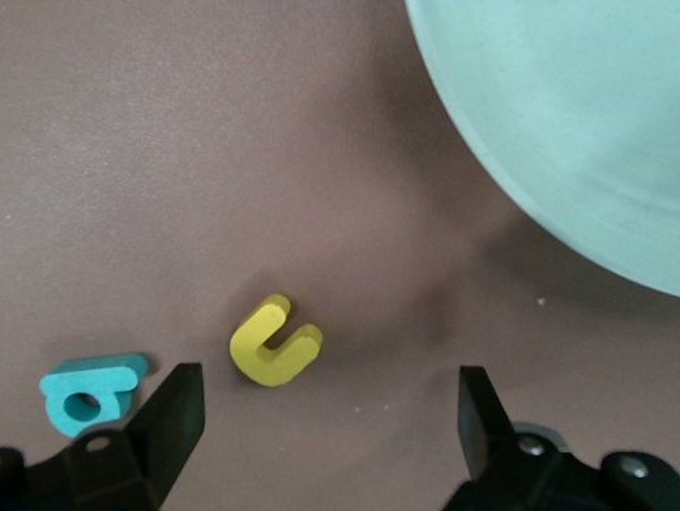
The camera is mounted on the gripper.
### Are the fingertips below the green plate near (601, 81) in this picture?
Yes

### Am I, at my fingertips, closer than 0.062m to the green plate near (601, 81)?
No

